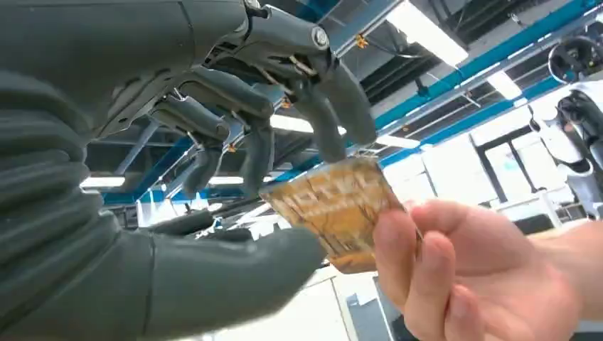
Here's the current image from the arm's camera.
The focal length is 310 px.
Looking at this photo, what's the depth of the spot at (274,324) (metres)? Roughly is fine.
0.38 meters.
